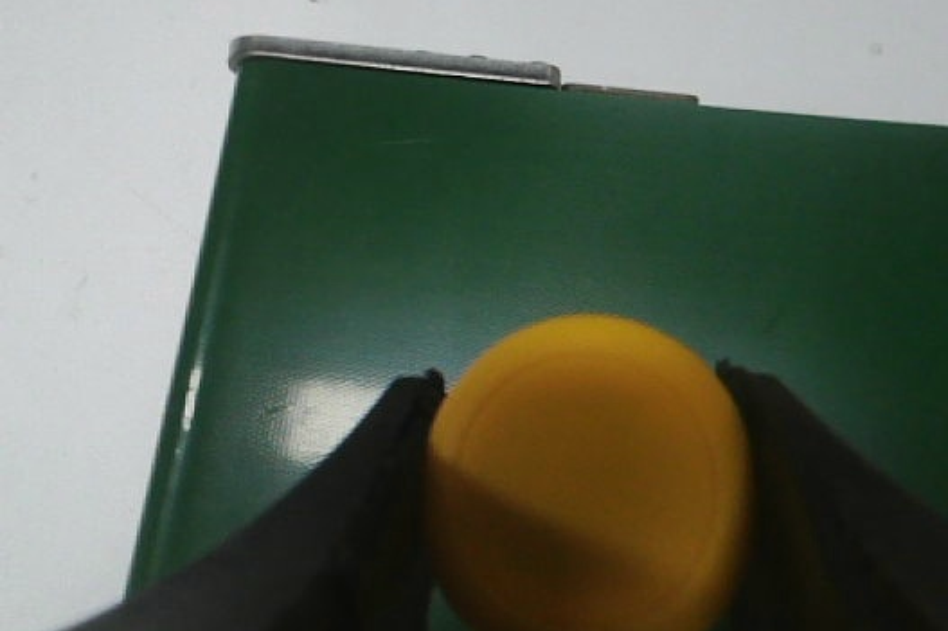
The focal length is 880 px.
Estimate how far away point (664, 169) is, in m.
0.204
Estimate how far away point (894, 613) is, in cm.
7.1
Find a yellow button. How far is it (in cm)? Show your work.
Position in the image: (589, 470)
Endpoints: (427, 497), (751, 497)
Span in the image = 751 - 427 = 324 px
Physical span ~ 3.9 cm
Distance = focal length * physical span / span in the image = 880 * 3.9 / 324 = 10.6 cm
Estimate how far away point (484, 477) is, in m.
0.105
